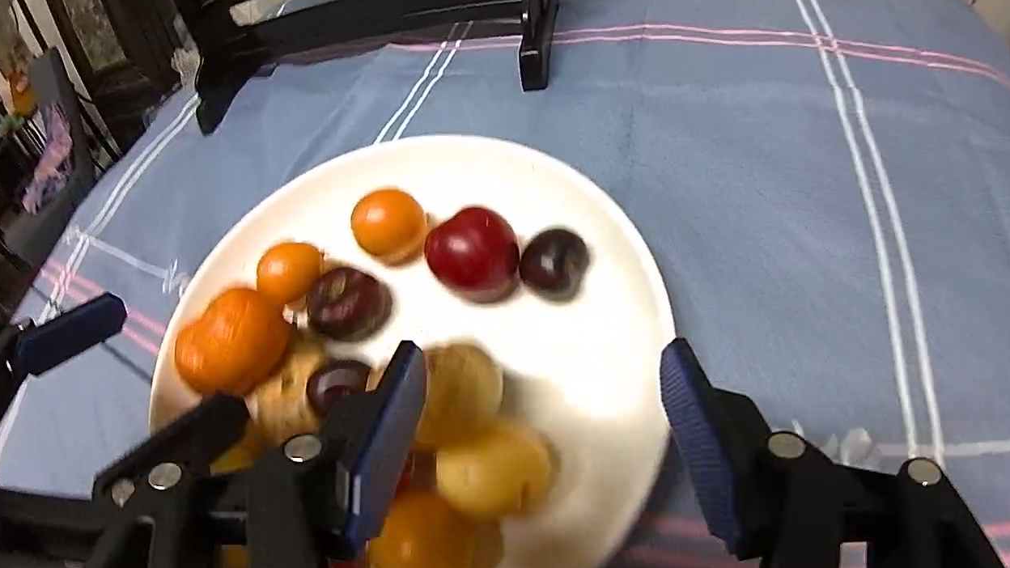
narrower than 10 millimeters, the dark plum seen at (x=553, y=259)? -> No
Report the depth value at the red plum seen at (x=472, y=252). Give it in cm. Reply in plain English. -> The range from the camera to the red plum seen at (x=472, y=252) is 20.7 centimeters.
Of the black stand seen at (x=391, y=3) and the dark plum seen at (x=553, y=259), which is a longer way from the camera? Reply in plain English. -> Between the black stand seen at (x=391, y=3) and the dark plum seen at (x=553, y=259), the more distant from the lens is the black stand.
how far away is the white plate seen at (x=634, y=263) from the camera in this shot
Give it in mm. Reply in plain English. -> The depth of the white plate seen at (x=634, y=263) is 197 millimeters.
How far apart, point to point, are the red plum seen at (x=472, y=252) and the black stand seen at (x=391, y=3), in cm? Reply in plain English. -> Straight-line distance, the red plum seen at (x=472, y=252) to the black stand seen at (x=391, y=3): 28.7 centimeters.
